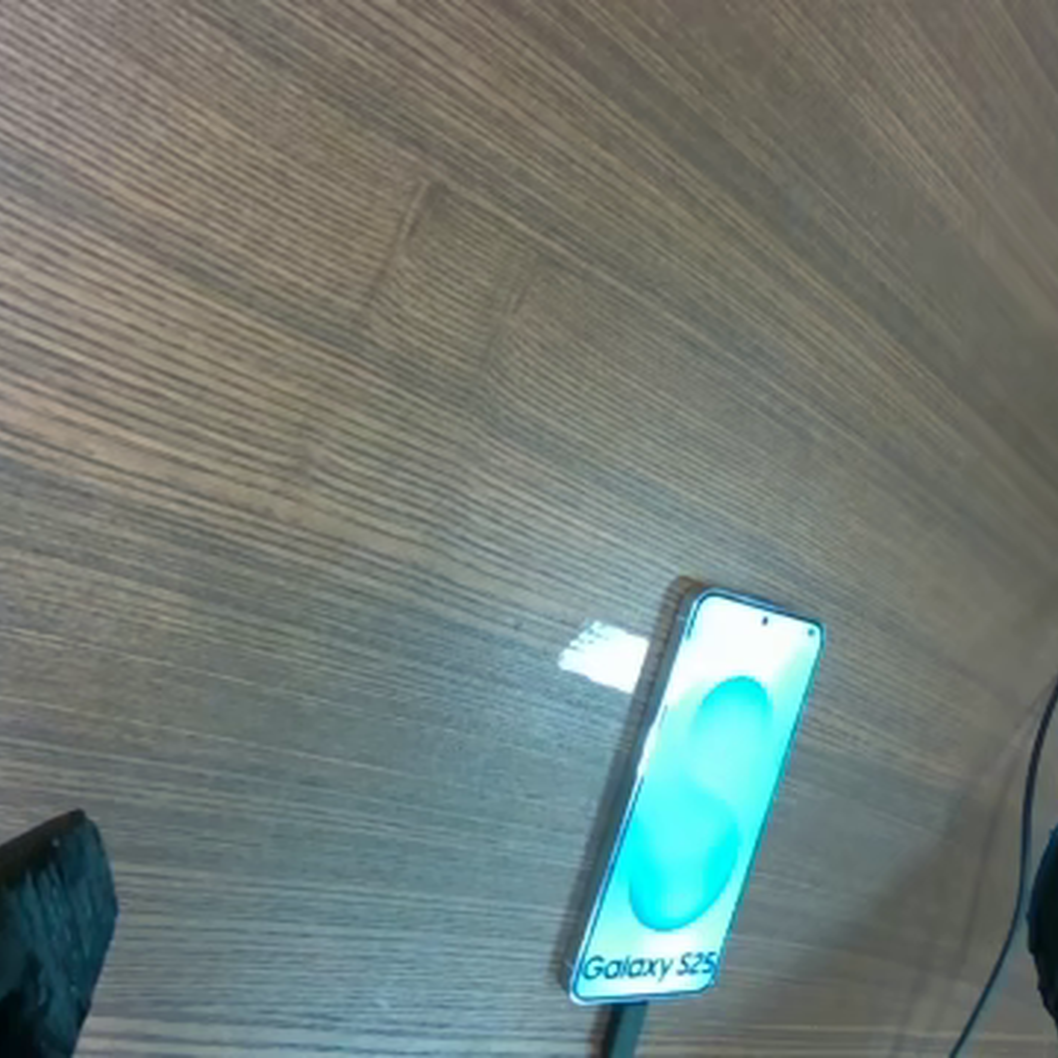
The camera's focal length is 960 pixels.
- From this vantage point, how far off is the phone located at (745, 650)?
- 33.1 cm
